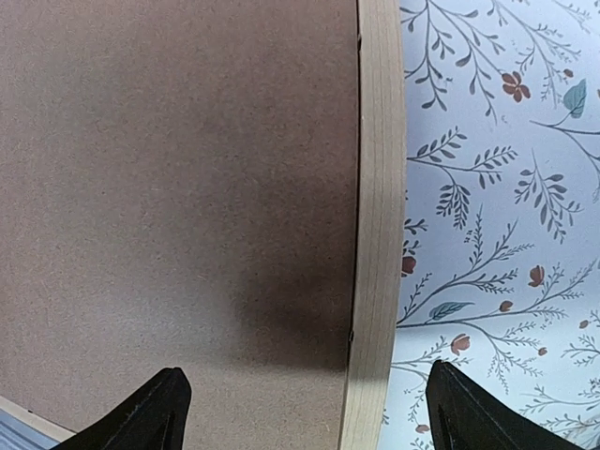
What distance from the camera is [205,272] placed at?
5.16 inches

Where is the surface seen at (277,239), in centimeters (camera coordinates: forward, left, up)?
(12.8, 1.0, -0.6)

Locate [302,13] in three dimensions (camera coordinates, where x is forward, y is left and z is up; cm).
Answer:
(12.3, 0.0, 9.5)

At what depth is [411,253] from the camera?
0.478 ft

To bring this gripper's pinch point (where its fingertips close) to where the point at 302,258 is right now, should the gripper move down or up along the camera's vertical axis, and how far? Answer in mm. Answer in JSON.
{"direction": "up", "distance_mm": 38}

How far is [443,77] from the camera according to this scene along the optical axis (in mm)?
140

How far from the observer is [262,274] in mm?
129

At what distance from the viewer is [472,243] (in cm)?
14.3

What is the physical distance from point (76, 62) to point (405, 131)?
0.572ft

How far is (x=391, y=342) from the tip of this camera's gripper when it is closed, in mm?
47

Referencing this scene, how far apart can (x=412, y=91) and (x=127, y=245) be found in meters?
0.155

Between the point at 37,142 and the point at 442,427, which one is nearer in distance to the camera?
the point at 442,427

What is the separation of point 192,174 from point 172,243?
3.1cm

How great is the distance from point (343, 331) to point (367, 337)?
0.034ft

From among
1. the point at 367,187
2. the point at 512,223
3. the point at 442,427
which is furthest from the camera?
the point at 512,223

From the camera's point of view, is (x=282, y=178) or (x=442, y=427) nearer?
(x=442, y=427)

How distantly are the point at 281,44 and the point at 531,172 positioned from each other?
0.462 feet

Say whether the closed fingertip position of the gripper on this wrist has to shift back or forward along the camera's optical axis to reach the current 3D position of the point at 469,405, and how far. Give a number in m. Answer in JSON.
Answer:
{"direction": "back", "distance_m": 0.028}

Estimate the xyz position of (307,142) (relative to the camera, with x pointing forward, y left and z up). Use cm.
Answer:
(12.6, -0.2, 3.3)

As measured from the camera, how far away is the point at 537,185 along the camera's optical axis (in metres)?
0.139

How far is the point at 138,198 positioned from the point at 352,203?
9.4 cm

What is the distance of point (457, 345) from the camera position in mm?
146

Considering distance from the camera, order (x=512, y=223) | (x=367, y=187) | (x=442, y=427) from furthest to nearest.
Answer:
(x=512, y=223) → (x=367, y=187) → (x=442, y=427)

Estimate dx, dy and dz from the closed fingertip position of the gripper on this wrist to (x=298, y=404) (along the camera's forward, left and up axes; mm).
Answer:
(38, 3, -31)

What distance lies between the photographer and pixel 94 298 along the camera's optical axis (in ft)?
0.443

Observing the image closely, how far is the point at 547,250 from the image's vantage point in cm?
14.0
